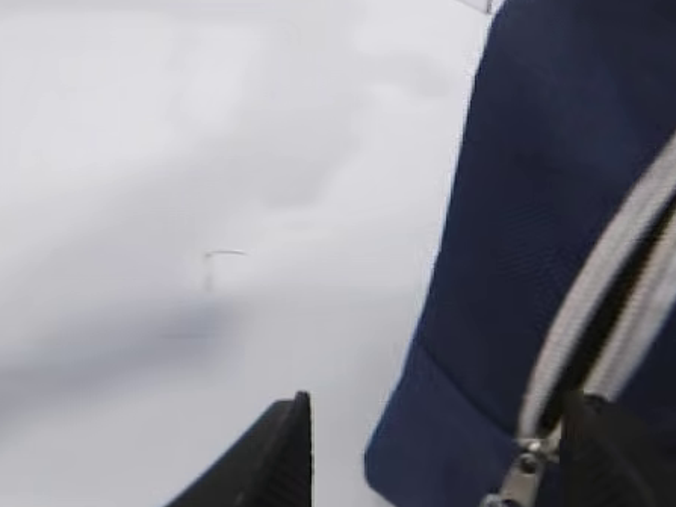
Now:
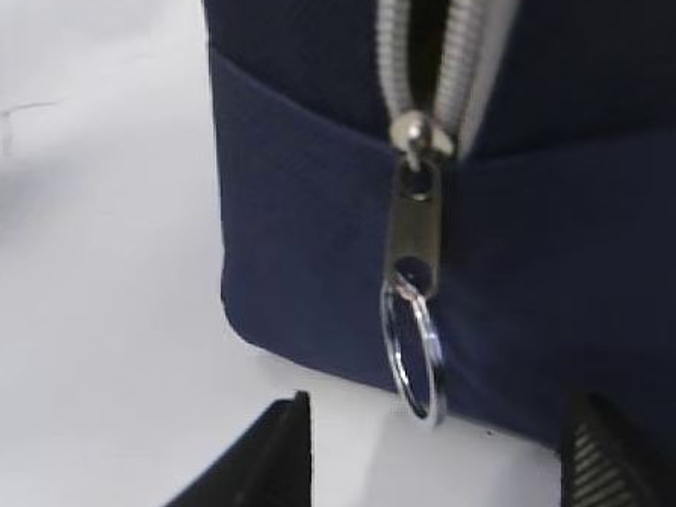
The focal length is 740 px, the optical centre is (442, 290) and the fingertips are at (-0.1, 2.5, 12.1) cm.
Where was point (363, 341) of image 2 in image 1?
out of view
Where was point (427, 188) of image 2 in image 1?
[533, 471]
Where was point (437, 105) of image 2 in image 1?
[549, 437]
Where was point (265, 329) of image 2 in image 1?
[390, 488]
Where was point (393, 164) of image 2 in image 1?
[516, 454]
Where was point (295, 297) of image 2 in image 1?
[420, 477]
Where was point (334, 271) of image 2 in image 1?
[454, 477]
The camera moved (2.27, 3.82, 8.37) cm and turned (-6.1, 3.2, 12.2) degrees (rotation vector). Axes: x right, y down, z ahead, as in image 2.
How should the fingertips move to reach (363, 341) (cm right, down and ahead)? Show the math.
Same point in image 1: out of view, so can't triangulate
Depth ≈ 17.3 cm
Right of the camera = (x - centre x) · depth / focal length = (363 - 442) · 17.3 / 740 = -1.8 cm
Down from the camera = (y - centre y) · depth / focal length = (341 - 290) · 17.3 / 740 = 1.2 cm
From the fingertips = (right, down, depth) - fingertips = (-1.8, 1.2, 17.3) - (-0.1, 2.5, 12.1) = (-1.7, -1.3, 5.2) cm
Would the fingertips close on that exact spot? no
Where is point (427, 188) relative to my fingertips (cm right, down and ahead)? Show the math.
Same point in image 1: (533, 471)
Lens distortion: small
Corrected for the turn = (533, 471) rotated by (6.1, -3.2, -12.2) degrees = (517, 371)
Shift in y = 371 - 188 = 183 px
Pixels from centre = 371 - 290 = 81 px
Depth = (focal length · move down - pixels from centre · move ahead) / shift = (740 · 3.82 - 81 · 8.37) / 183 = (2826.8 - 677.97) / 183 = 2148.83 / 183 = 11.7 cm
Right of the camera = (x - centre x) · depth / focal length = (427 - 442) · 11.7 / 740 = -0.2 cm
Down from the camera = (y - centre y) · depth / focal length = (188 - 290) · 11.7 / 740 = -1.6 cm
From the fingertips = (right, down, depth) - fingertips = (-0.2, -1.6, 11.7) - (-0.1, 2.5, 12.1) = (-0.1, -4.1, -0.4) cm
Would the fingertips close on that exact spot? no
